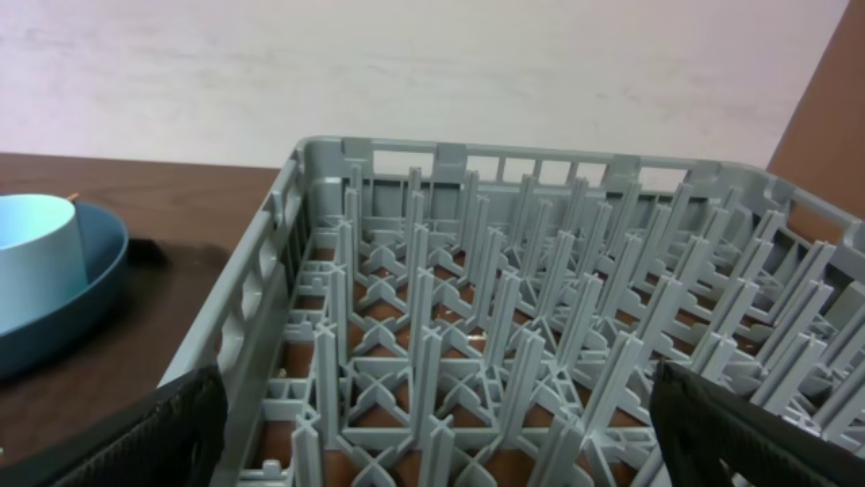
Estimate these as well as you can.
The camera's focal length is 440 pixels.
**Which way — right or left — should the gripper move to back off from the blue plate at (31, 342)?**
right

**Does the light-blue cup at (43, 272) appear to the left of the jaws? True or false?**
true

